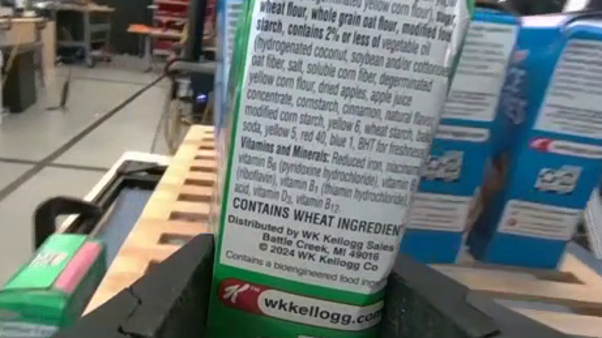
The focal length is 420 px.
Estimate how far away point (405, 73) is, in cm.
7.4
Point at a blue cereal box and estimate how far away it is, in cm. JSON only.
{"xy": [584, 52], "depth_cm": 17.9}
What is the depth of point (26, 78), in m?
3.851
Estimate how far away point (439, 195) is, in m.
0.196
